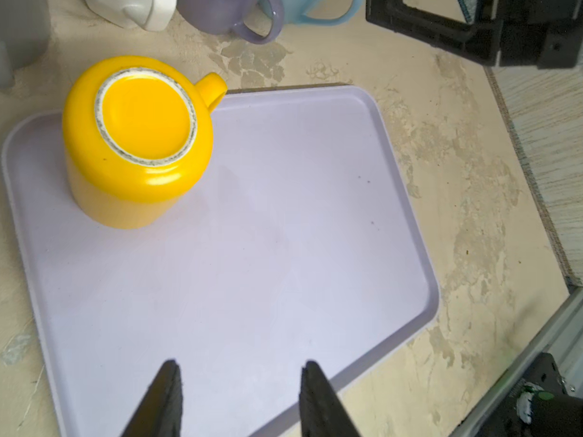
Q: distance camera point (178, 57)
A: The depth is 28.1 centimeters.
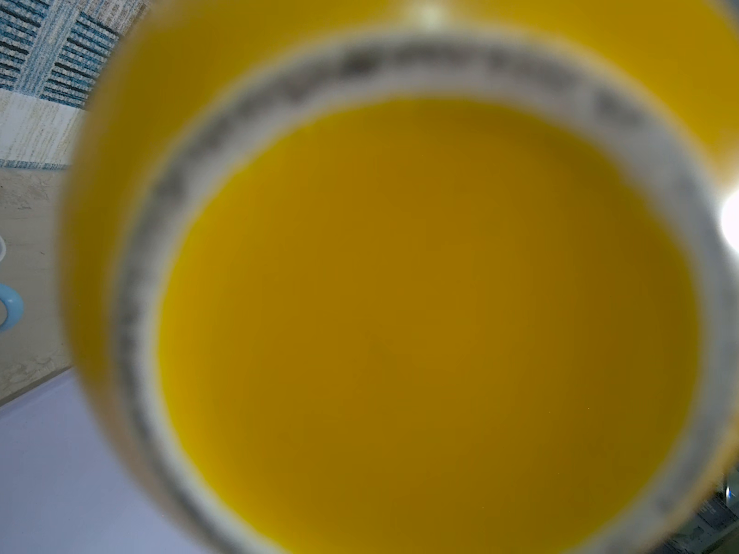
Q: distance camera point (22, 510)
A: The depth is 26.2 centimeters.
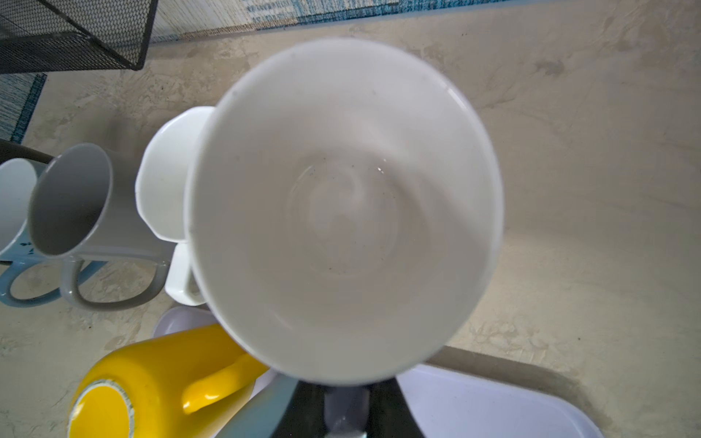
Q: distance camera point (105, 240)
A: The depth is 16.9 centimeters.
